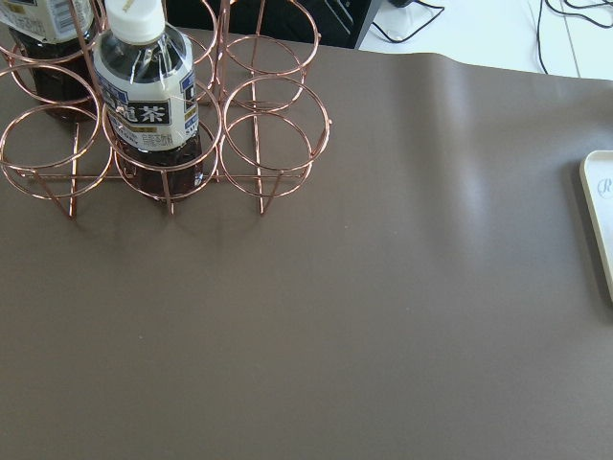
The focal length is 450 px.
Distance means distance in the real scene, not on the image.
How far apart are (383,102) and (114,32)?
0.344 meters

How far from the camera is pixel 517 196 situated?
0.540 meters

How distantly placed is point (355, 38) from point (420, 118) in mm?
141

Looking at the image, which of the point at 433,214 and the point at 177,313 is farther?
the point at 433,214

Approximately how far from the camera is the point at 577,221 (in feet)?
1.811

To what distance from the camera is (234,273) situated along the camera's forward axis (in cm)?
43.4

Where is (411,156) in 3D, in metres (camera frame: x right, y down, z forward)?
(0.122, -0.089, 0.520)

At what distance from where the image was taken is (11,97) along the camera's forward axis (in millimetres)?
429

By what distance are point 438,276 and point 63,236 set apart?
14.81 inches

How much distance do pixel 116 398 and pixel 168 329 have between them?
0.070 meters

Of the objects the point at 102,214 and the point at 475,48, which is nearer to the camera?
the point at 102,214

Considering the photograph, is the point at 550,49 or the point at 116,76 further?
the point at 550,49

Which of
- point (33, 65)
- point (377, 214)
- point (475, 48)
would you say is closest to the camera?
point (33, 65)

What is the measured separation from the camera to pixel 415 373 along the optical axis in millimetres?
450

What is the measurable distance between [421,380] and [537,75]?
1.452ft

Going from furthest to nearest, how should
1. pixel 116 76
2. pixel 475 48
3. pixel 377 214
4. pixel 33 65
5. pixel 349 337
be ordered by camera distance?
pixel 475 48 > pixel 377 214 > pixel 349 337 > pixel 33 65 > pixel 116 76

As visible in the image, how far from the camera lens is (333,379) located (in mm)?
428

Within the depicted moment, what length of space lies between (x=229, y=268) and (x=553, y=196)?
0.408 metres

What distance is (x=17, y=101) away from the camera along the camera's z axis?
0.430 meters

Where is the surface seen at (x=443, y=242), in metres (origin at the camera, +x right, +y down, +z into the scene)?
(0.153, 0.012, 0.499)

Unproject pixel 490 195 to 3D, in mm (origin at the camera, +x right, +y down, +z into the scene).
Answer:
(219, -45, 532)

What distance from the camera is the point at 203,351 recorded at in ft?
1.337

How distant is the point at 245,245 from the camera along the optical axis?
1.458ft
